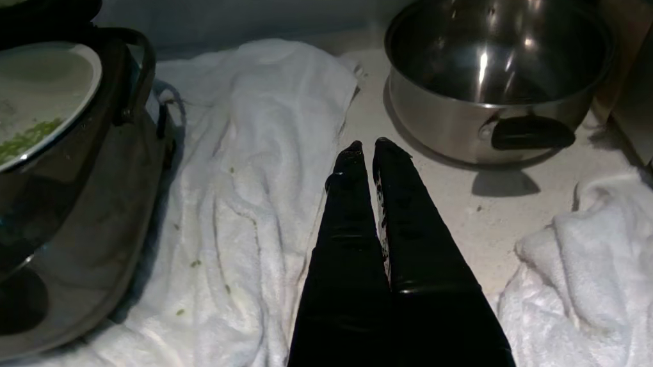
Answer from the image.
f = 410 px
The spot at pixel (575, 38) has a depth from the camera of 0.484 metres.
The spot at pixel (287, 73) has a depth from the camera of 0.600 metres.
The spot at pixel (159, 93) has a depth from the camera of 0.601 metres.
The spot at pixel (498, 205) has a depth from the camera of 0.457 metres.
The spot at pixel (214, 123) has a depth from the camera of 0.576 metres.
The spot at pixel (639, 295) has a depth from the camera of 0.335 metres.
